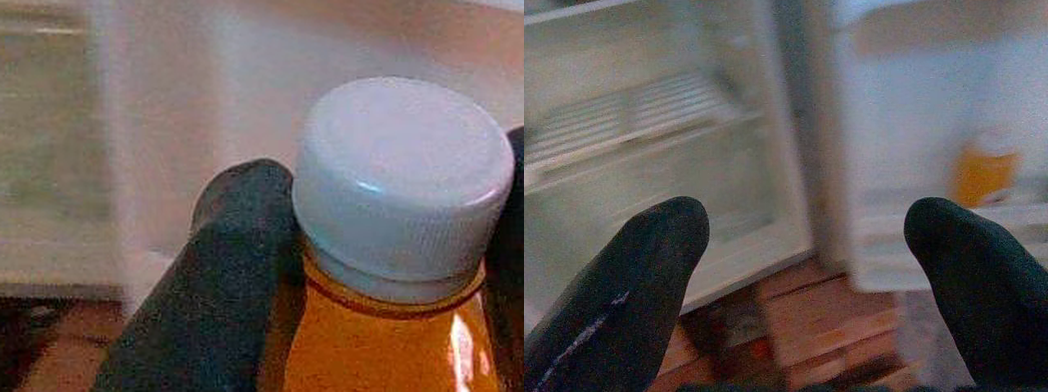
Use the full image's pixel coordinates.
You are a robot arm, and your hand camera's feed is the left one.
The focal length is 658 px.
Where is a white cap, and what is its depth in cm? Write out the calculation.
Location: (403, 173)
Edge pixels: (299, 155), (494, 221)
Size in the image = √((494 − 299)² + (221 − 155)²) = 206 px
Real size ≈ 2.5 cm
Depth = focal length × real size ÷ size in the image = 658 × 2.5 ÷ 206 = 8.0 cm
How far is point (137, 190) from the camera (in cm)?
39.1
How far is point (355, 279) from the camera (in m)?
0.083
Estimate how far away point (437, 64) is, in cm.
31.7
